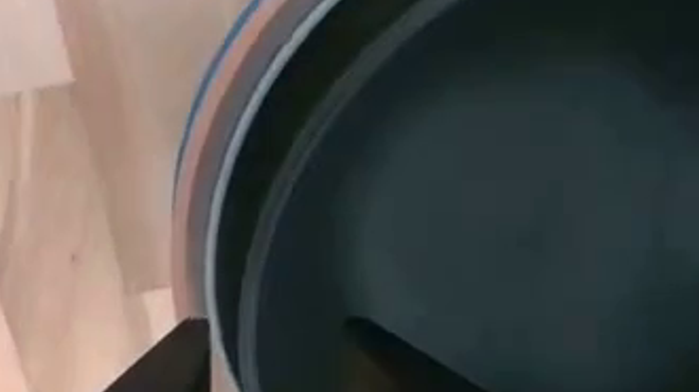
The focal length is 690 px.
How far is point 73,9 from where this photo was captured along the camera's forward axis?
21.1cm

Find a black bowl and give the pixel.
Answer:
(608, 159)

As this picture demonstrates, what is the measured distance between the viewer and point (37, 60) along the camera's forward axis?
0.212 meters

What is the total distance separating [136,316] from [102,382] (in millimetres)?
30

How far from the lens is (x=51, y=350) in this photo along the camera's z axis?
23.6 centimetres

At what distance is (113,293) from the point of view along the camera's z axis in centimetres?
23.6

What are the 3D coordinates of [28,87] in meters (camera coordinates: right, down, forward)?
(-0.105, -0.036, 0.213)

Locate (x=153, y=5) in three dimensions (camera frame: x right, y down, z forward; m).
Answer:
(-0.063, -0.061, 0.217)

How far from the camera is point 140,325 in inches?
9.52

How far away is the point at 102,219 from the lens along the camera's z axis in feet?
0.752

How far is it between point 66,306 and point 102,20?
10.1cm

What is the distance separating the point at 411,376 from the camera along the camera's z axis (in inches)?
3.38

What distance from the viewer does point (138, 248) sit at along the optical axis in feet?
0.769
